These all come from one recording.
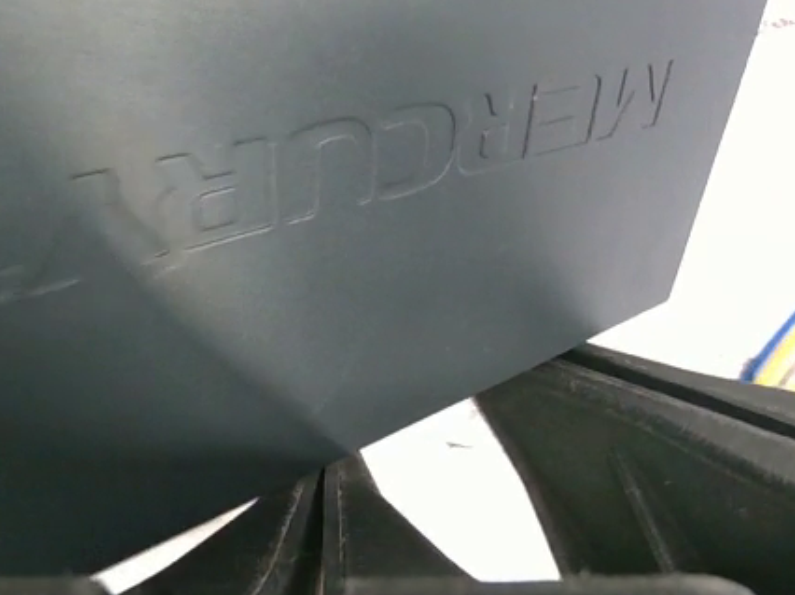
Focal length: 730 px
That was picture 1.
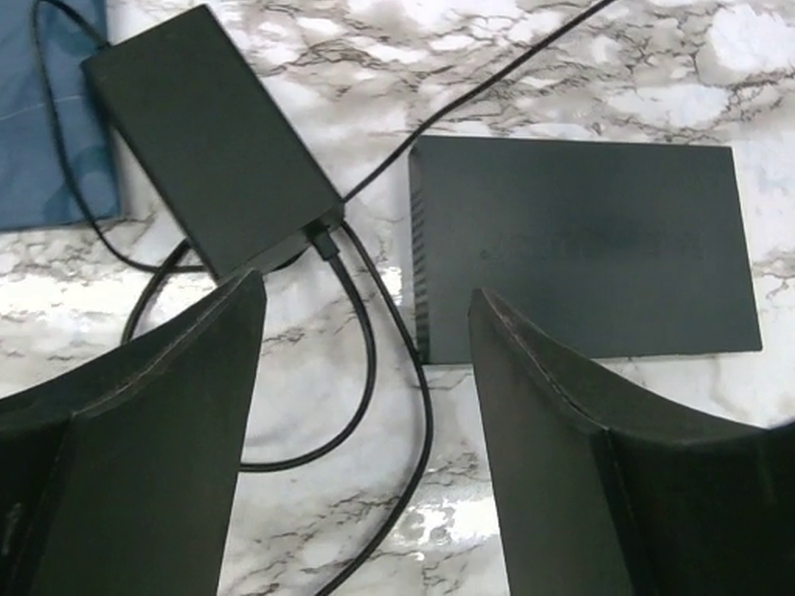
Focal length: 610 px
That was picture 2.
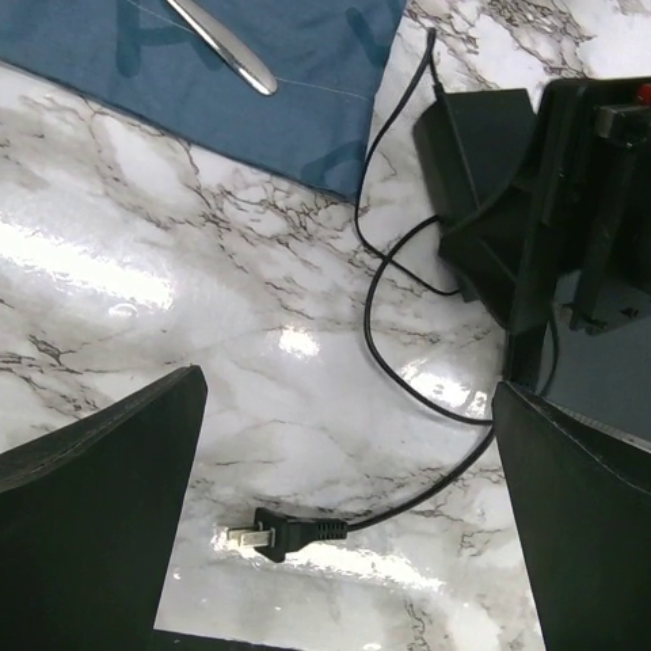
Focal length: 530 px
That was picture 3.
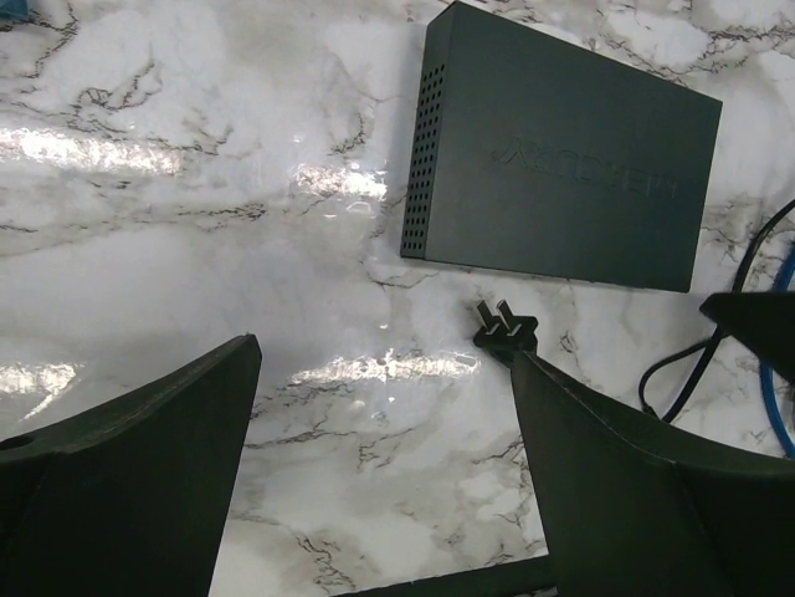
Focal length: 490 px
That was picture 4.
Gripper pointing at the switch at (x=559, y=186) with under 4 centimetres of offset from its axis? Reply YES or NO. NO
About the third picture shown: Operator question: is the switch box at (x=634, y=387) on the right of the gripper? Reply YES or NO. YES
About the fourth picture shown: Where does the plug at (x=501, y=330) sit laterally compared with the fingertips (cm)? right 5
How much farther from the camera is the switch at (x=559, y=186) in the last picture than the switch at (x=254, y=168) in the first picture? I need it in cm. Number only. 13
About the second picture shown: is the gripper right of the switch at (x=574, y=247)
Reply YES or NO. NO
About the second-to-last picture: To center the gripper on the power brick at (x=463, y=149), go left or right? right
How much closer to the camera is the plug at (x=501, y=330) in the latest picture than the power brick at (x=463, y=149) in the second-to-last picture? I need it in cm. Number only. 5
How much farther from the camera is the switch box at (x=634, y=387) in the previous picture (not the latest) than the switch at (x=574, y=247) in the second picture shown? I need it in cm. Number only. 6
